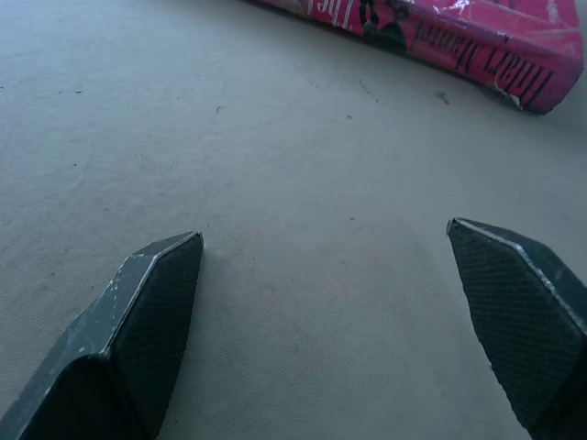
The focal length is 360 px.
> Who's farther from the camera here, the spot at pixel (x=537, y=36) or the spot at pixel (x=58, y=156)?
The spot at pixel (x=537, y=36).
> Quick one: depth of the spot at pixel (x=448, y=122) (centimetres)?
Approximately 16.1 centimeters.
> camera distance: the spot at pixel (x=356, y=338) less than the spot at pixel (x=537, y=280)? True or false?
False.
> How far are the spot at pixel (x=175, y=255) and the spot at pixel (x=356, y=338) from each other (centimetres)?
Approximately 5.1 centimeters.
